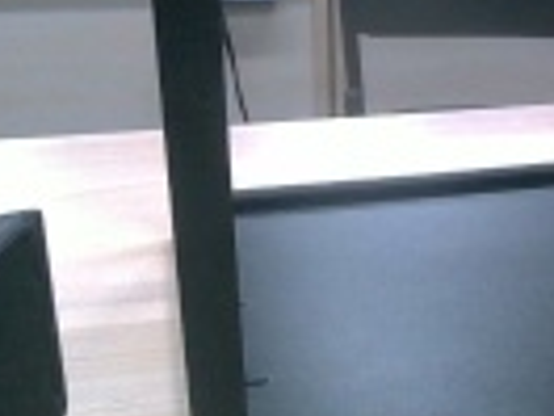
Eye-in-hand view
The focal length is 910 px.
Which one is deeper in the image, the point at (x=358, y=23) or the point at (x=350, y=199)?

The point at (x=358, y=23).

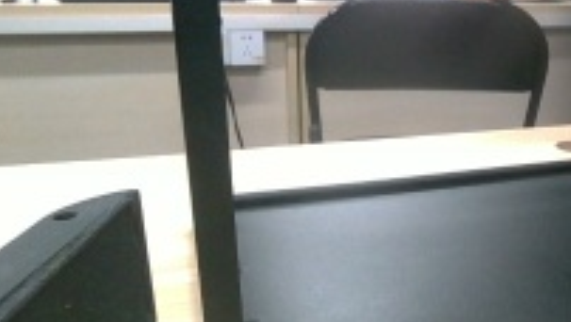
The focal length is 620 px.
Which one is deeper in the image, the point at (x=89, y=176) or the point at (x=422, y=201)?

The point at (x=89, y=176).

